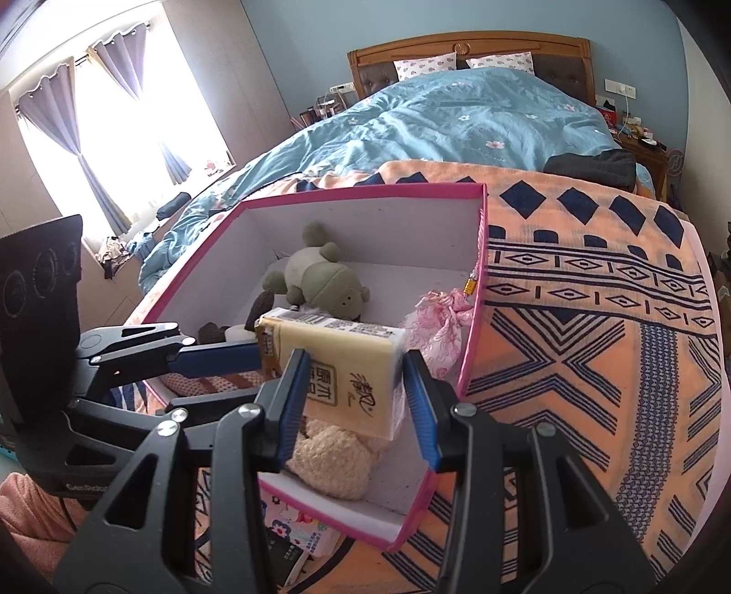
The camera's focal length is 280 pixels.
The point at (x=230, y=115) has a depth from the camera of 193.4 cm.
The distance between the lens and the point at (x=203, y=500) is 18.7 cm.
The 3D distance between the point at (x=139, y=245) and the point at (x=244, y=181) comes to 123.6 cm.
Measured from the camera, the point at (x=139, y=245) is 160.3 cm away.
